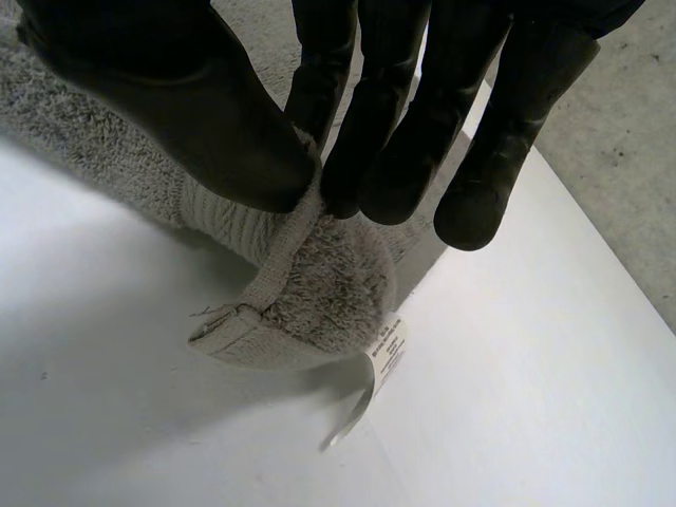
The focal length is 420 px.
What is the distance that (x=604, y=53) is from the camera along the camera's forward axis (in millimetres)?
539

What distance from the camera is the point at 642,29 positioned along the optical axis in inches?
20.06

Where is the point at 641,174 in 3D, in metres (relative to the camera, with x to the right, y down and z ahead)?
(0.398, -0.097, 0.533)

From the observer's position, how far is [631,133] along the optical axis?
0.53 meters

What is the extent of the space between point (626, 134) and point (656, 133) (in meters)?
0.03

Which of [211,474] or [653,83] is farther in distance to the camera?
[653,83]

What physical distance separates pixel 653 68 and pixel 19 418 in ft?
2.22

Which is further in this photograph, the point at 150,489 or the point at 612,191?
the point at 612,191

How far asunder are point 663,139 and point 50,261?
0.65m

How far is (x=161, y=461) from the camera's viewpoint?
0.12m

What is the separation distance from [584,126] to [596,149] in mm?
36

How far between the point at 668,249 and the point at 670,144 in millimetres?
133

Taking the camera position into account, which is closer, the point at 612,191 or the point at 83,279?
the point at 83,279

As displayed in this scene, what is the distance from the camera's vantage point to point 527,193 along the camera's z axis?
0.50 m

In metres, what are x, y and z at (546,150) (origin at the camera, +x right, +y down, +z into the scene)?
(0.310, -0.145, 0.604)

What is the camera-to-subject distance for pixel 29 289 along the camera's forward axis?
0.413 ft

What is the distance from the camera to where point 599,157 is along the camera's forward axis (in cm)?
56.2

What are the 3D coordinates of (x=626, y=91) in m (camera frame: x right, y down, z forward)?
(0.376, -0.204, 0.529)

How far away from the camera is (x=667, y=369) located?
0.46m

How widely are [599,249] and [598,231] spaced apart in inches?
1.83

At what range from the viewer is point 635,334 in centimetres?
45.9
